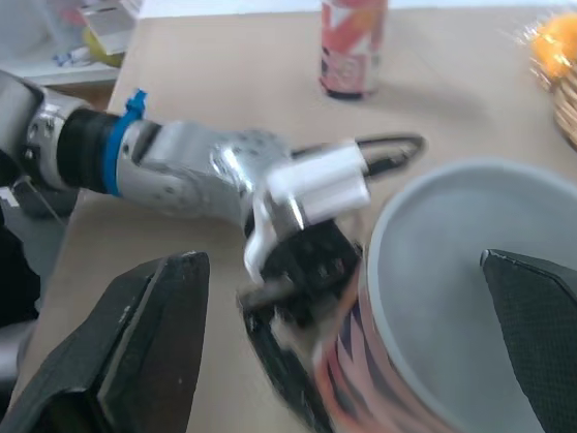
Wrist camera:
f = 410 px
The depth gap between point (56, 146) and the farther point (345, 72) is 16.3 centimeters.
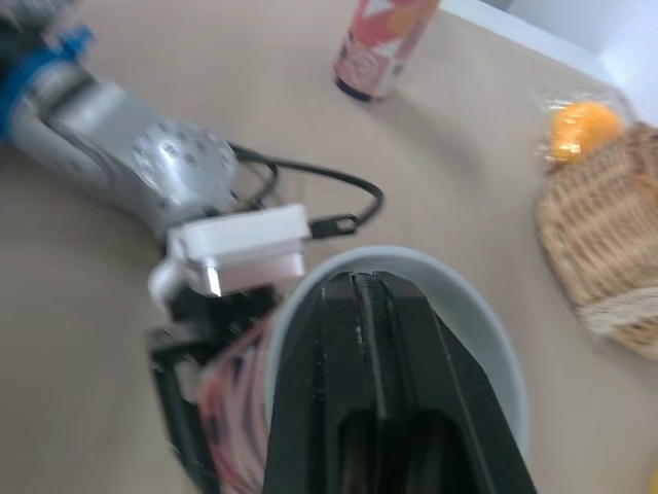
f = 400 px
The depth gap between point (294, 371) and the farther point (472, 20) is 55.7 centimeters.
